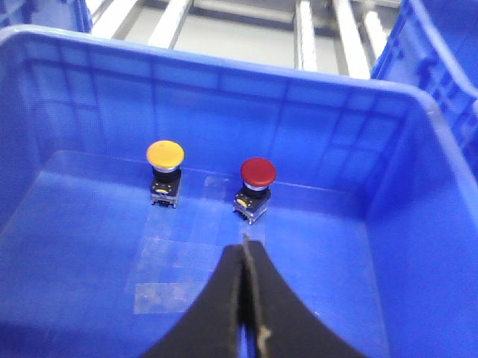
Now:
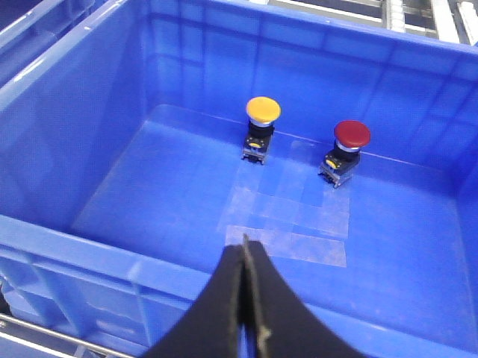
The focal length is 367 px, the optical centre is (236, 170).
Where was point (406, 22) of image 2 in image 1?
[317, 36]
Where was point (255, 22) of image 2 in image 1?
[145, 65]
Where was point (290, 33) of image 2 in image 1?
[184, 75]
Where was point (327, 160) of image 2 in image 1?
[238, 199]
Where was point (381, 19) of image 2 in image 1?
[293, 35]
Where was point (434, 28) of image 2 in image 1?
[341, 44]
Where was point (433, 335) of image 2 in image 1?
out of view
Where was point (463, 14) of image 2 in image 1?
[367, 26]
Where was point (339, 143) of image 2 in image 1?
[246, 183]
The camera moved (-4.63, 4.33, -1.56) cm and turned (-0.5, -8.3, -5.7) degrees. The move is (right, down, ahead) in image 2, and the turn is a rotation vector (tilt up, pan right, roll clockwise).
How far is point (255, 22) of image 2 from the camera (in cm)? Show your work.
In image 1: (145, 65)
Lens distortion: small
Without the rotation = (145, 65) rotated by (0.5, 8.3, 5.7) degrees = (210, 58)
Shift in x = 210 − 255 = -45 px
Pixels from centre = 210 − 236 = -26 px
Depth = (focal length × move right − pixels from centre × move ahead) ÷ shift = (367 × (-4.63) − (-26) × (-1.56)) ÷ (-45) = (-1699.21 − 40.56) ÷ (-45) = -1739.77 ÷ (-45) = 38.7 cm
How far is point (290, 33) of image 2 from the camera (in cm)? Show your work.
In image 1: (184, 75)
Lens distortion: small
Without the rotation = (184, 75) rotated by (0.5, 8.3, 5.7) degrees = (247, 70)
Shift in x = 247 − 290 = -43 px
Pixels from centre = 247 − 236 = 11 px
Depth = (focal length × move right − pixels from centre × move ahead) ÷ shift = (367 × (-4.63) − 11 × (-1.56)) ÷ (-43) = (-1699.21 − (-17.16)) ÷ (-43) = -1682.05 ÷ (-43) = 39.1 cm
